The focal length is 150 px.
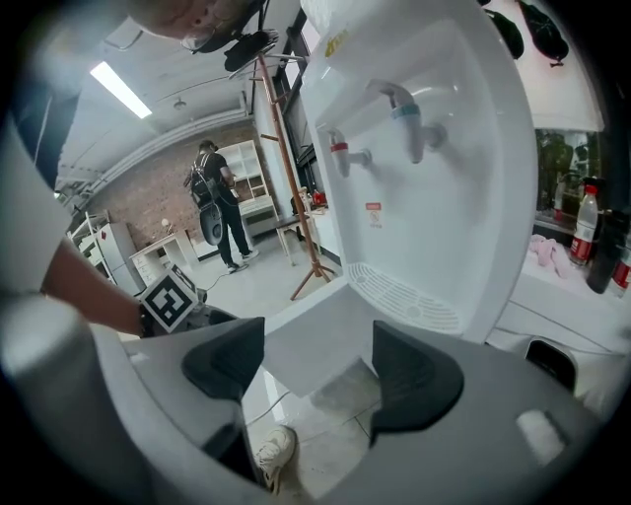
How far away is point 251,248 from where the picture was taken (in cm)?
250.7

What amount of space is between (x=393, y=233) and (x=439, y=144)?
0.446ft

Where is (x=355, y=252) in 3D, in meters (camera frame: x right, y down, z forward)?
(0.079, 0.002, 0.317)

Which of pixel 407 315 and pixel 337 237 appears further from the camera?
pixel 337 237

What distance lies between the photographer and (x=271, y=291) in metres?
1.144

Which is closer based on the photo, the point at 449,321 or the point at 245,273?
the point at 449,321

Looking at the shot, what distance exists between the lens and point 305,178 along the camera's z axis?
2051 millimetres

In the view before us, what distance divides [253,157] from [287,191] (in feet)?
4.212

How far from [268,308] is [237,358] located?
1.015m

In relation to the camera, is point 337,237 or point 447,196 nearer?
point 447,196

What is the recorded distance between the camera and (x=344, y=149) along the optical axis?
0.182m

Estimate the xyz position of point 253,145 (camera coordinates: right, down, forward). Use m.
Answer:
(-1.247, -2.028, 2.356)

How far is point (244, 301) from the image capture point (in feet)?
3.605

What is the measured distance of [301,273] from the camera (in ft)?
4.205

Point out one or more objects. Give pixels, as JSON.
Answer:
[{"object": "door panel", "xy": [320, 345]}]

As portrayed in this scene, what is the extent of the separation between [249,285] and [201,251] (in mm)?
2307

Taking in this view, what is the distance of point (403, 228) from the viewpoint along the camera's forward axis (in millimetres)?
195

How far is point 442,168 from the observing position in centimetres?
11.6
